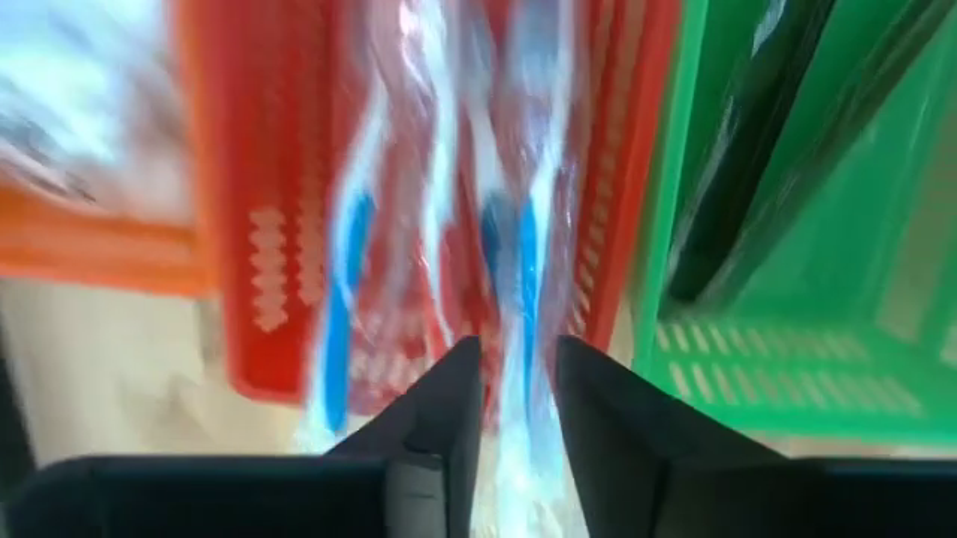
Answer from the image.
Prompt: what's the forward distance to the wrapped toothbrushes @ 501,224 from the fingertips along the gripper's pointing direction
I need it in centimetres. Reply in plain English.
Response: Measured along the approach axis, the fingertips are short of the wrapped toothbrushes @ 501,224 by 4.0cm.

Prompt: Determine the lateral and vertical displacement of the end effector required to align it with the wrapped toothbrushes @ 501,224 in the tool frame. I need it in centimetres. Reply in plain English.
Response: To center the wrapped toothbrushes @ 501,224 on the tool axis, the gripper moves 0.4cm left and 2.1cm up.

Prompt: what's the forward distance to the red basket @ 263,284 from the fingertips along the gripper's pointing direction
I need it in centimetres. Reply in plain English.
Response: Measured along the approach axis, the fingertips are short of the red basket @ 263,284 by 4.4cm.

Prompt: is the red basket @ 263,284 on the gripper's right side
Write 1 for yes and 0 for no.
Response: 0

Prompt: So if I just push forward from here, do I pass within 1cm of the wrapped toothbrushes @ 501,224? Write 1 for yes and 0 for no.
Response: 0

